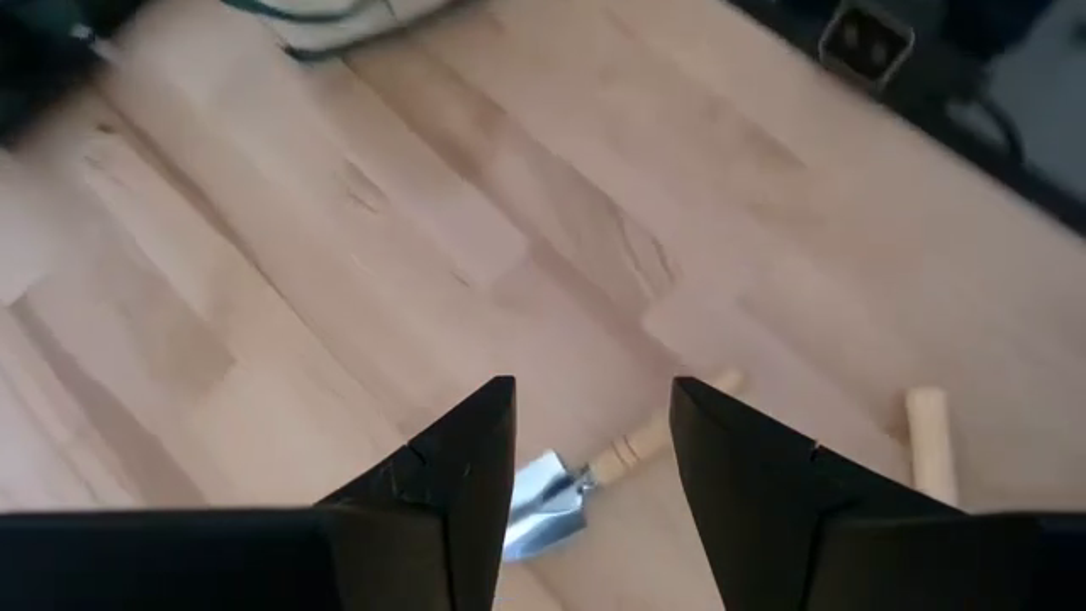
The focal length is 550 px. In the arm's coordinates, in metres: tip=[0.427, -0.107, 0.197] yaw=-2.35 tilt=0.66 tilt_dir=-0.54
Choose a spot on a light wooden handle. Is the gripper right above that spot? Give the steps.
Light wooden handle: at (645, 443)
Going straight down, the gripper lands at: (634, 447)
Gap right in the image ~ 0.006 m
Gap up in the image ~ 0.002 m
Image right, in the arm's axes = (cos(yaw), sin(yaw)) = (cos(-2.35), sin(-2.35)) = (-0.703, -0.711)
Image up, in the arm's axes = (-sin(yaw), cos(yaw)) = (0.711, -0.703)
Move = gap right * image right + gap up * image up = 0.006 * (-0.703, -0.711) + 0.002 * (0.711, -0.703) = (-0.003, -0.006) m
New position = tip + move = (0.427, -0.107) + (-0.003, -0.006) = (0.424, -0.113) m
Length of the move = sqrt((-0.003)**2 + (-0.006)**2) = 0.007 m
Lined up (within 0.02 m)? 0.007 < 0.02, so yes
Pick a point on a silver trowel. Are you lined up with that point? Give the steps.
Silver trowel: at (552, 506)
Going straight down, the gripper lands at: (634, 447)
Gap right in the image ~ -0.043 m
Gap up in the image ~ -0.030 m
Image right, in the arm's axes = (cos(yaw), sin(yaw)) = (cos(-2.35), sin(-2.35)) = (-0.703, -0.711)
Image up, in the arm's axes = (-sin(yaw), cos(yaw)) = (0.711, -0.703)
Move = gap right * image right + gap up * image up = -0.043 * (-0.703, -0.711) + (-0.030) * (0.711, -0.703) = (0.009, 0.052) m
New position = tip + move = (0.427, -0.107) + (0.009, 0.052) = (0.436, -0.055) m
Length of the move = sqrt(0.009**2 + 0.052**2) = 0.053 m
Lined up (within 0.02 m)? 0.053 >= 0.02, so no
